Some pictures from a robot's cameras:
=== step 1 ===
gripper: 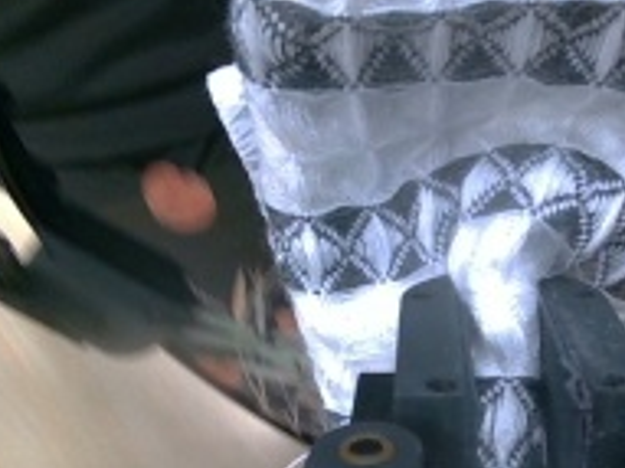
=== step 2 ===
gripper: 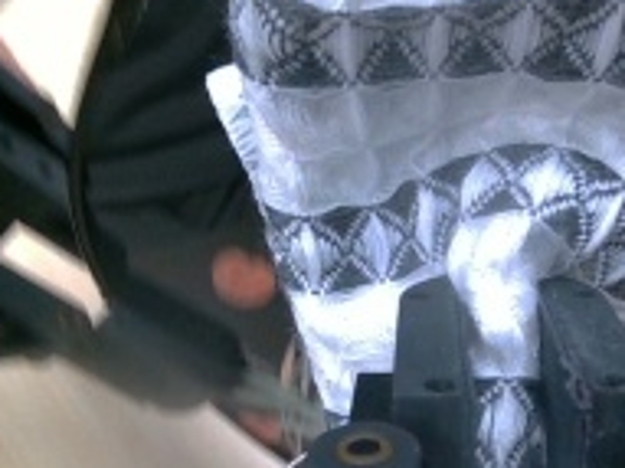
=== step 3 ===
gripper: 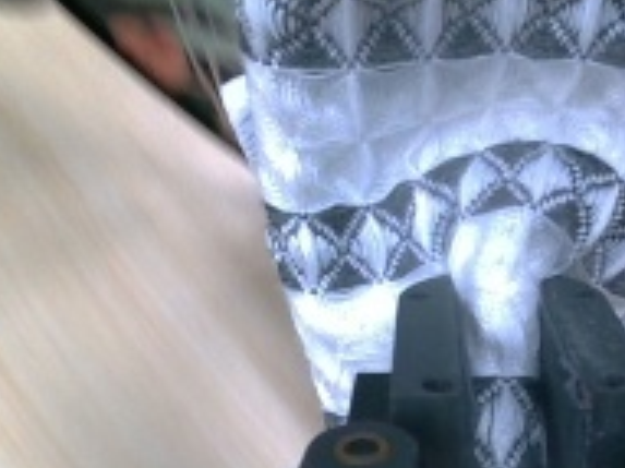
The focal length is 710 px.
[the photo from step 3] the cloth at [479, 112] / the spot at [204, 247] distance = 3.7 inches
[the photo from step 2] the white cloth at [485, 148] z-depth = 3.9 inches
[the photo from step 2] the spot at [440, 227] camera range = 4.0 inches
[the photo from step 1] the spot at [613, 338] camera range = 3.1 inches
